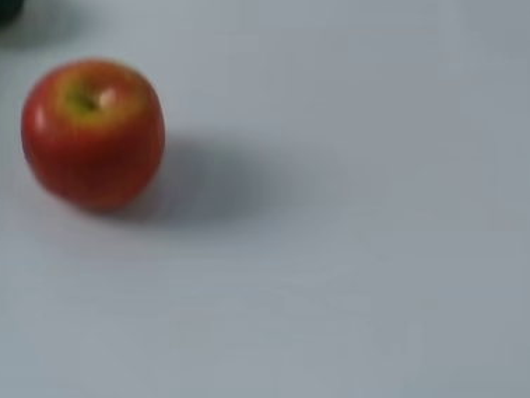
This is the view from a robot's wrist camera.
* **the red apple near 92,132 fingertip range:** 33.9 cm
